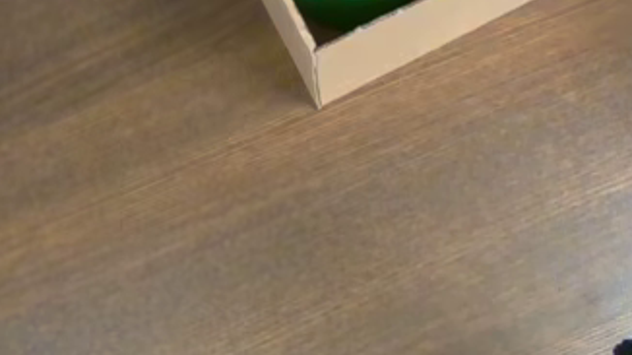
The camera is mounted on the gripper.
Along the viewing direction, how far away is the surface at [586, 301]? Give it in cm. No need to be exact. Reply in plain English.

Seen from the camera, the surface at [586, 301] lies at a depth of 34 cm.

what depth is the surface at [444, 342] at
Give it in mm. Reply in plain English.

The depth of the surface at [444, 342] is 343 mm.

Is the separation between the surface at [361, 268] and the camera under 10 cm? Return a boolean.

false

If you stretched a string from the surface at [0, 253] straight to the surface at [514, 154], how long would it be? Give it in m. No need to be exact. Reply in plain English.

The straight-line distance between the surface at [0, 253] and the surface at [514, 154] is 0.30 m.

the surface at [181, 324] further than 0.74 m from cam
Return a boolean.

false

